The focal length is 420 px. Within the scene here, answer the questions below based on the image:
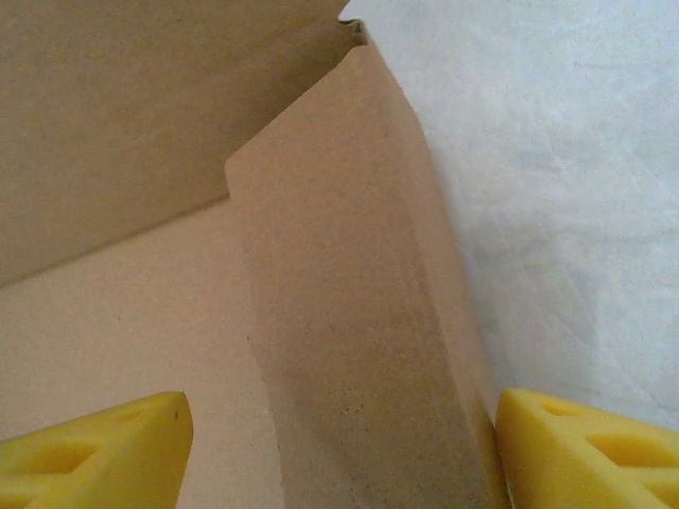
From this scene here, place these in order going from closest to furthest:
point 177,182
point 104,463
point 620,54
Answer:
point 104,463 < point 620,54 < point 177,182

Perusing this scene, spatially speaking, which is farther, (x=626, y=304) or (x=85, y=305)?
(x=85, y=305)

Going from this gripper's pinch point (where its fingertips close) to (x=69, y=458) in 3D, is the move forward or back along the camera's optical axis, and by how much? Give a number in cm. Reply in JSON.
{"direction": "back", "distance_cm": 2.0}

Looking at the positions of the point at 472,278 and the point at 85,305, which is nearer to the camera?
the point at 472,278

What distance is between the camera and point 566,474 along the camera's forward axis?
66 millimetres

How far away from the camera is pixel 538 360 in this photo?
0.13 m

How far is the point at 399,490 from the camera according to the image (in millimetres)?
83

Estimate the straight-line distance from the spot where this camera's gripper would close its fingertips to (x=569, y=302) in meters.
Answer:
0.08

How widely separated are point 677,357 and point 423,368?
0.09 meters

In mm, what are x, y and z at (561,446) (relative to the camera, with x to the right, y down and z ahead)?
(37, 31, 67)

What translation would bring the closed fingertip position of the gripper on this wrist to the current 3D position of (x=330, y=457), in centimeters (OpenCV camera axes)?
(-0.2, 1.1, 0.2)

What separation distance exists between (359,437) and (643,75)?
0.13 m

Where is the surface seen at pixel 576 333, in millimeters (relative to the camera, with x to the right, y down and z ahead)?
(75, 24, 129)

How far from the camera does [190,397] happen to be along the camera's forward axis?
0.18 metres

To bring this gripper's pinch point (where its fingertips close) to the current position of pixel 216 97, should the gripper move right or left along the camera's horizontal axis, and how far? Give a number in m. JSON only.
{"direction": "left", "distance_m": 0.034}

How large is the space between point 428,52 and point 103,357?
19.7 centimetres

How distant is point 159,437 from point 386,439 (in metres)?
0.04

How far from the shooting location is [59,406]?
0.21 meters

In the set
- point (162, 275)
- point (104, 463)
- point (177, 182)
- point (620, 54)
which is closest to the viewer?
point (104, 463)

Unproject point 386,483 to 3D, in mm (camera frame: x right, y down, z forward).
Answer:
(11, 46, 85)

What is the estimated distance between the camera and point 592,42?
0.410 ft

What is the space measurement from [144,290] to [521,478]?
16.8 cm

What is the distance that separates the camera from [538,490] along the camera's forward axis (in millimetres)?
75

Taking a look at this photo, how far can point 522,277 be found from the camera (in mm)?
134

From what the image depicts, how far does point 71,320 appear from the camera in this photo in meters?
0.21

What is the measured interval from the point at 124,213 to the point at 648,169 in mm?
185

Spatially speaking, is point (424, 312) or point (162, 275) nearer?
point (424, 312)
